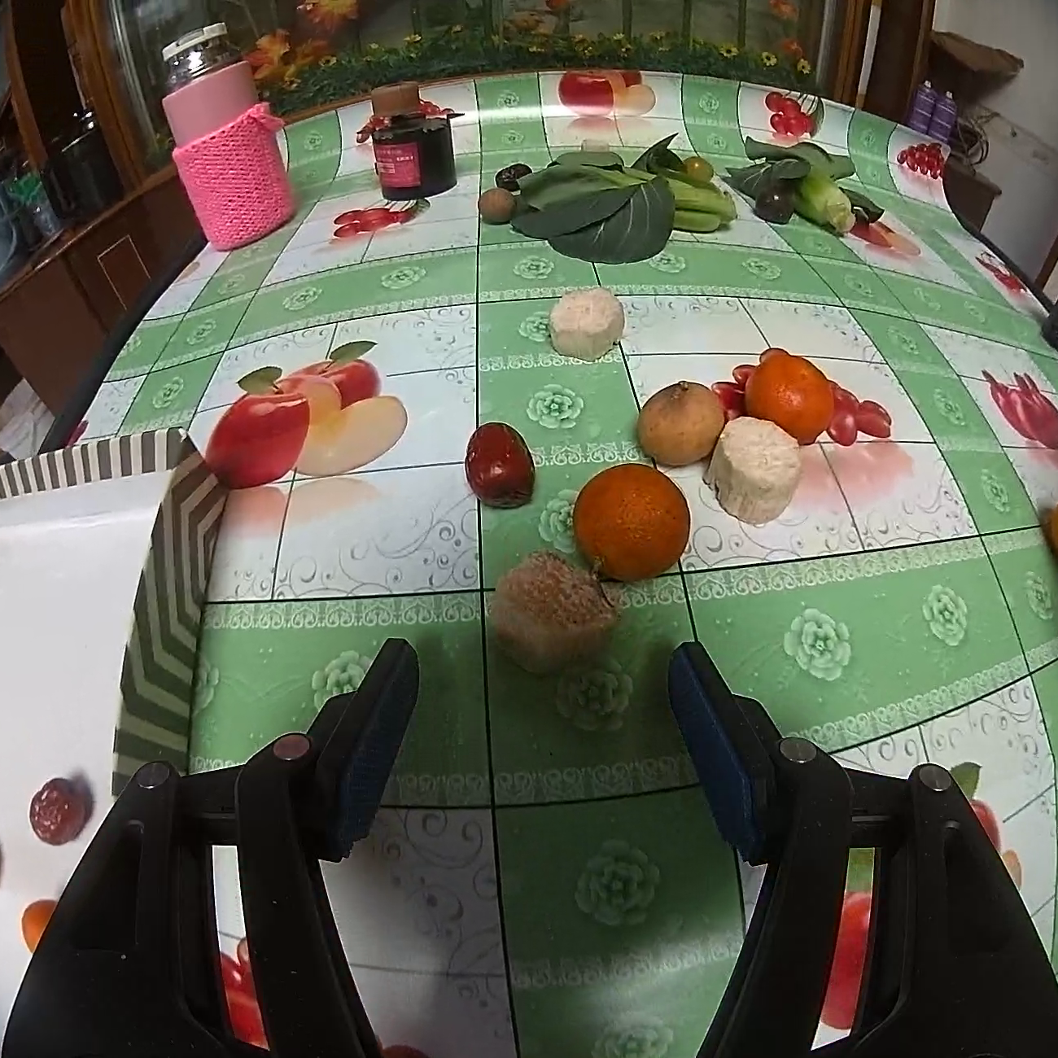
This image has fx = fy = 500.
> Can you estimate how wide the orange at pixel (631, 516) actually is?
Approx. 30 mm.
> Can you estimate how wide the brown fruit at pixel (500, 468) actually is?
Approx. 20 mm.
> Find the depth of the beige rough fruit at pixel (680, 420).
Approx. 146 mm.
